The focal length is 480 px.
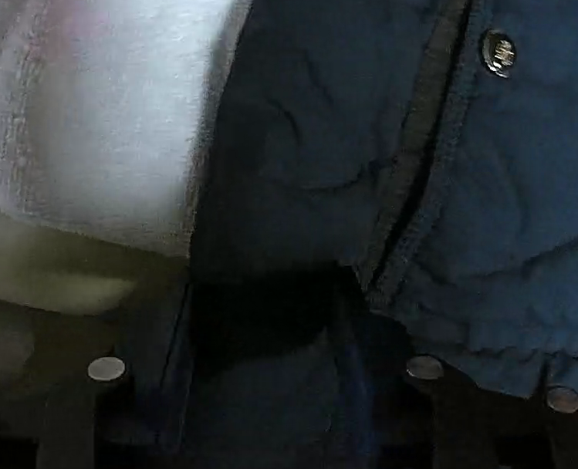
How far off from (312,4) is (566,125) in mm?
100

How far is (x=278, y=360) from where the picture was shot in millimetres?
122

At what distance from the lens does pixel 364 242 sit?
0.127 meters

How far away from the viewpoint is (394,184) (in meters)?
0.130

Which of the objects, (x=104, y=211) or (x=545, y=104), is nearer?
(x=104, y=211)

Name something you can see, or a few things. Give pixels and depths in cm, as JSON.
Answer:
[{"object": "navy padded jacket", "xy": [490, 91], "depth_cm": 13.7}]

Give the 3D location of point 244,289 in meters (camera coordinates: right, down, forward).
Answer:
(-0.011, 0.014, 0.121)

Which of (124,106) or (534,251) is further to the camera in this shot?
(534,251)

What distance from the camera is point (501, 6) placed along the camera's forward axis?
13.5cm

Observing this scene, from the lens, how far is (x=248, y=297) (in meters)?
0.121

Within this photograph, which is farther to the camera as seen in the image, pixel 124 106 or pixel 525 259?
pixel 525 259

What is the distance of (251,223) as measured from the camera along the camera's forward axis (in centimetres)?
11.9

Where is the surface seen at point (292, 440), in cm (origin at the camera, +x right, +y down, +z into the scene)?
(0.2, 5.5, 11.8)

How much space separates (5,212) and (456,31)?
0.461ft

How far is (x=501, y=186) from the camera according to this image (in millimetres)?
141

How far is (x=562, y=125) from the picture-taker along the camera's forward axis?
5.68 inches
